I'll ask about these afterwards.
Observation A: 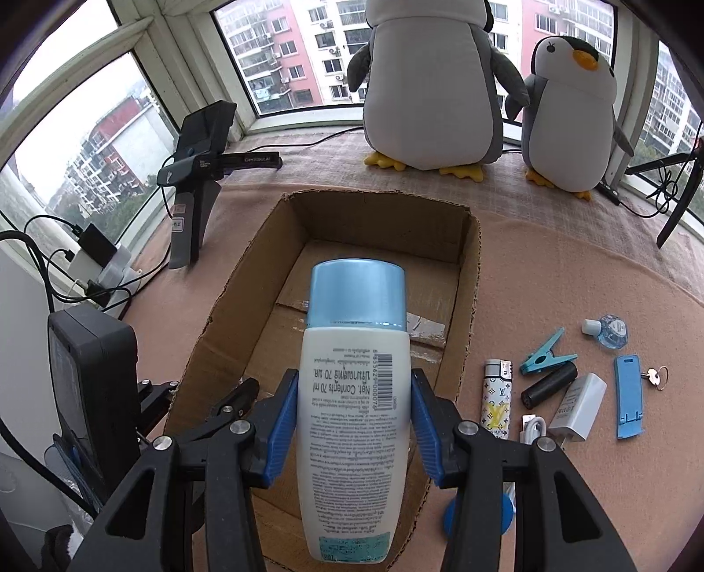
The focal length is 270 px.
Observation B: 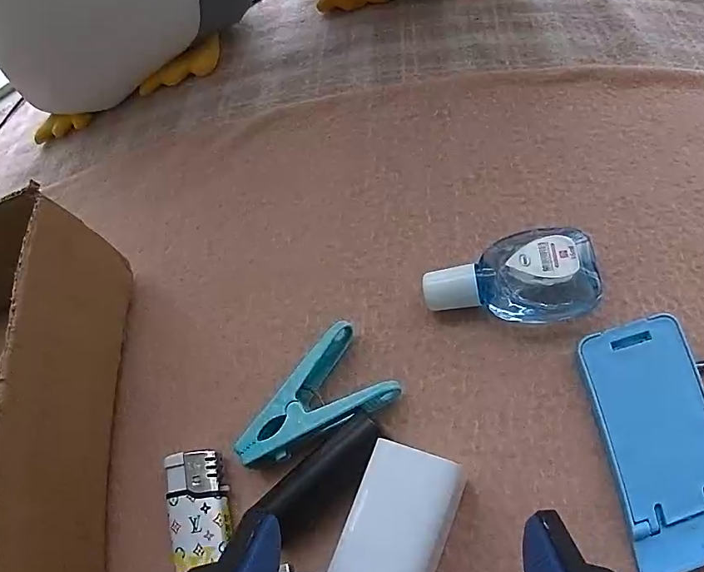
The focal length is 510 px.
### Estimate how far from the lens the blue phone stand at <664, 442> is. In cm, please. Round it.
12

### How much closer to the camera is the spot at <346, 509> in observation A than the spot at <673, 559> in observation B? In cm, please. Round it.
2

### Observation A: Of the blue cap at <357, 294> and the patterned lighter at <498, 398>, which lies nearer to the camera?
blue cap

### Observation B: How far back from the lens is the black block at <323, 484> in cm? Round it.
14

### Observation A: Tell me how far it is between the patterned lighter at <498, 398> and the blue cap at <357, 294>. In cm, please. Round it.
14

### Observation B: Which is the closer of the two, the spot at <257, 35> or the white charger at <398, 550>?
white charger at <398, 550>

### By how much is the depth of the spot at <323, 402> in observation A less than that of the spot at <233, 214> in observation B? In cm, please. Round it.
11

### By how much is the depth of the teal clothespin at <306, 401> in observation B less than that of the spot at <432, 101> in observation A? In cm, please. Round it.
6

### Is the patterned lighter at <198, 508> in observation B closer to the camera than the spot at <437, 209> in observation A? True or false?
true

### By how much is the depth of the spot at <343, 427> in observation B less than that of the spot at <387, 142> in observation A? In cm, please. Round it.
13

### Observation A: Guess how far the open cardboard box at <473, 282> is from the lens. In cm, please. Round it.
15

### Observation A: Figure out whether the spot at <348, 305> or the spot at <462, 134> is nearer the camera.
spot at <348, 305>

